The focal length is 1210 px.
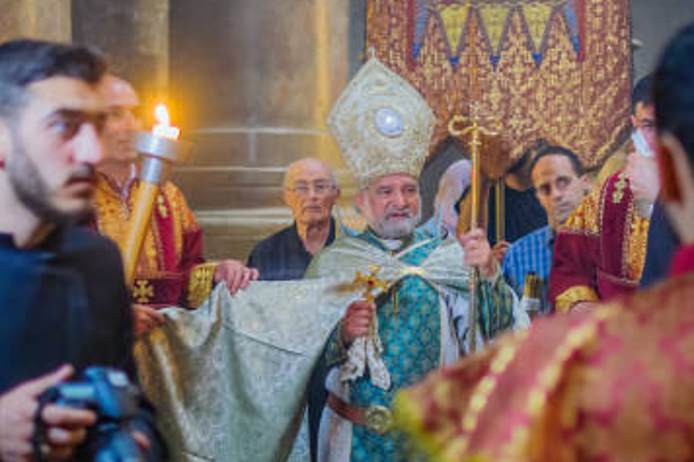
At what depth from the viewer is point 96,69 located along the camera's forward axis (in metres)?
1.91

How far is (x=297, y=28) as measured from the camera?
725 centimetres

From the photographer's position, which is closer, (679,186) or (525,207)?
(679,186)

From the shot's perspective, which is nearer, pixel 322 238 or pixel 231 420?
pixel 231 420

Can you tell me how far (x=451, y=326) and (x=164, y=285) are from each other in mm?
1100

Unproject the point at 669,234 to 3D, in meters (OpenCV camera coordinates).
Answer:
(0.86, 0.01, 3.23)

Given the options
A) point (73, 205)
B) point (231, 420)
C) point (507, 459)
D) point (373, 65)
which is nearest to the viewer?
point (507, 459)

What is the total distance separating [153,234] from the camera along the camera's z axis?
183 inches

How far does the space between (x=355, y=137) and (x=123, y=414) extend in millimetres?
3079

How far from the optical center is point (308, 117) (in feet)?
23.8

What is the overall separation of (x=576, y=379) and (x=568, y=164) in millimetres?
4655

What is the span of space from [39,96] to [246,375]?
2425 mm

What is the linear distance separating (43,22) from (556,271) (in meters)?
2.41

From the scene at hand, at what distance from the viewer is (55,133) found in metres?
1.83

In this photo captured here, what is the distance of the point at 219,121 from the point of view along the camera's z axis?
7.33 m

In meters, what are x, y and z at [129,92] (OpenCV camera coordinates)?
(-0.40, -0.25, 2.21)

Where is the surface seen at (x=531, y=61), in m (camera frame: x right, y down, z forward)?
(1.23, -1.13, 8.07)

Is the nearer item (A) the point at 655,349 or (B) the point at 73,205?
(A) the point at 655,349

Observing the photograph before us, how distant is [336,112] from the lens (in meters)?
4.90

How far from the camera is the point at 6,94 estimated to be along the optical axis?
6.08 ft

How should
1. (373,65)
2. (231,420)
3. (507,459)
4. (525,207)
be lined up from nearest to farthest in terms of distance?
(507,459) → (231,420) → (373,65) → (525,207)

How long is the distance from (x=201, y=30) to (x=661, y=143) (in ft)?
20.0

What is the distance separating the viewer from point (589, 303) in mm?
4463
